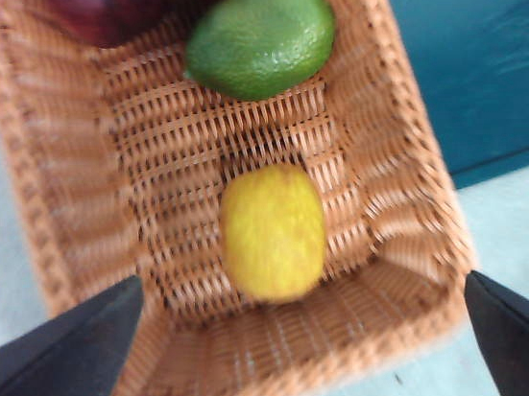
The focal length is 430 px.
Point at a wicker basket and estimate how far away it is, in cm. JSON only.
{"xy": [396, 191], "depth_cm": 23.4}
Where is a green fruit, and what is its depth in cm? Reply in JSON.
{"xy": [260, 38], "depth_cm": 21.4}
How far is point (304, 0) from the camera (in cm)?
21.9
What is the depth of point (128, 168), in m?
0.251
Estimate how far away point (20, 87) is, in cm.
20.6
